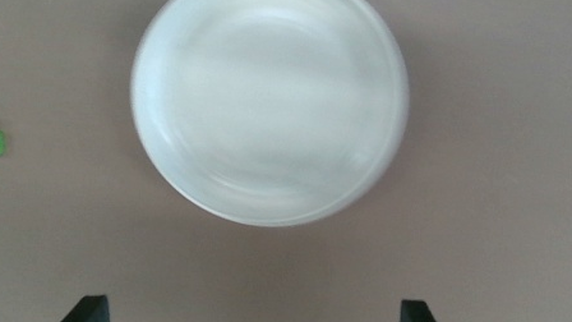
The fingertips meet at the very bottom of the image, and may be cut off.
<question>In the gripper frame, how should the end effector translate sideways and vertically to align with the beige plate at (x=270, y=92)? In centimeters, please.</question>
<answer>left 0.4, then up 6.3</answer>
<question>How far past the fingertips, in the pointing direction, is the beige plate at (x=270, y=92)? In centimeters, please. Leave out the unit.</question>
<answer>22.7</answer>
